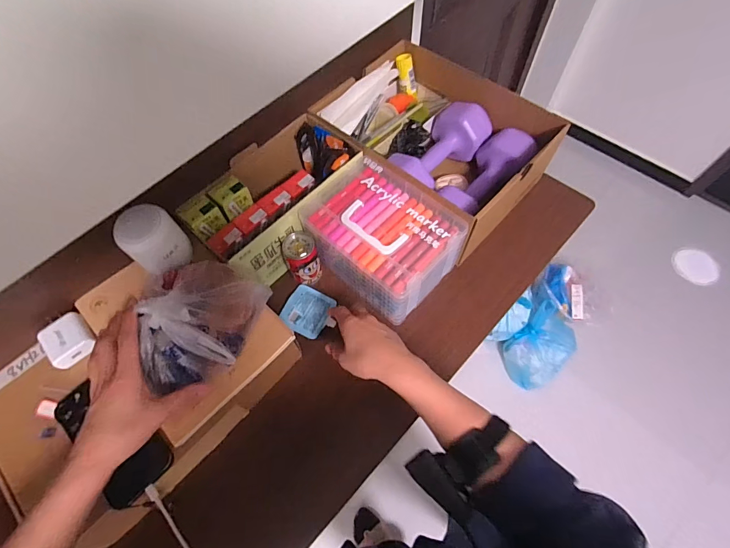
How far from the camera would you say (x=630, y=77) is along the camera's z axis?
1.80 meters

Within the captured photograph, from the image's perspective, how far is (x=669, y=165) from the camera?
190.6 centimetres

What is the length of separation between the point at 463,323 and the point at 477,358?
3.461 feet

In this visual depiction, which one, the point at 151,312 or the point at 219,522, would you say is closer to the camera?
the point at 151,312

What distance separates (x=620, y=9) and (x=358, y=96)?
1.60 metres

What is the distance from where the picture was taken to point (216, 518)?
0.52 meters

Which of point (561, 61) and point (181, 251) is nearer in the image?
point (181, 251)

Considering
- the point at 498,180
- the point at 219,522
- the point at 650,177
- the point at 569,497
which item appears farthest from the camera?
the point at 650,177

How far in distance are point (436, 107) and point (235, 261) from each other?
495 mm

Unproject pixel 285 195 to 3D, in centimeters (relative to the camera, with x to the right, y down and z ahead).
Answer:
(-13.1, -13.0, 63.1)

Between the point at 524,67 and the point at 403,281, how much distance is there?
1.79 meters

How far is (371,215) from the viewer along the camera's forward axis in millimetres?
583

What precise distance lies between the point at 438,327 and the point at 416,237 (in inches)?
6.34

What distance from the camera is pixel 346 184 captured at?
618 mm

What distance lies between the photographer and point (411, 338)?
24.02 inches

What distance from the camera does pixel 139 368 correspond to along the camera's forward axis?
0.41 m

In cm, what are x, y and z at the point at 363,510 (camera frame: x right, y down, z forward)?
(-0.5, 81.3, 132.5)

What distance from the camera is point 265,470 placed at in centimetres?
55.1

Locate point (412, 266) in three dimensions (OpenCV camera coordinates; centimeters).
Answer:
(6.6, -1.1, 54.0)

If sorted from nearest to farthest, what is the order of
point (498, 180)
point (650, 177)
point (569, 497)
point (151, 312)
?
point (569, 497) < point (151, 312) < point (498, 180) < point (650, 177)

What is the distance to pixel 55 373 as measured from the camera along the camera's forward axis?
518 millimetres

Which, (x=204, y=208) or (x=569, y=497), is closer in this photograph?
(x=569, y=497)

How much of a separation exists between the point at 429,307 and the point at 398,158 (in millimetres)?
253
